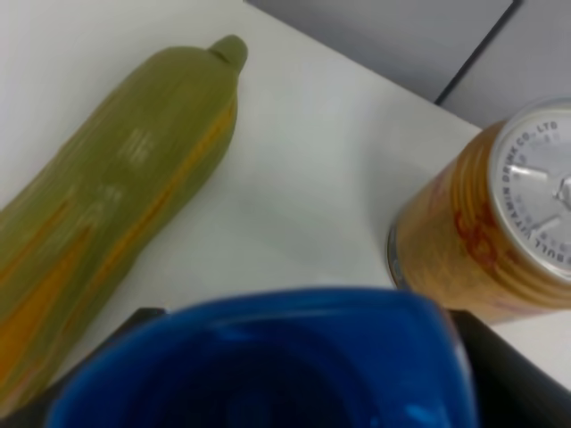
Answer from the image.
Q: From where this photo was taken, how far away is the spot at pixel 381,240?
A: 23.0 cm.
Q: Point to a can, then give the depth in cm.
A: 487,241, 15.7 cm
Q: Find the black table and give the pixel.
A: No black table in this image.
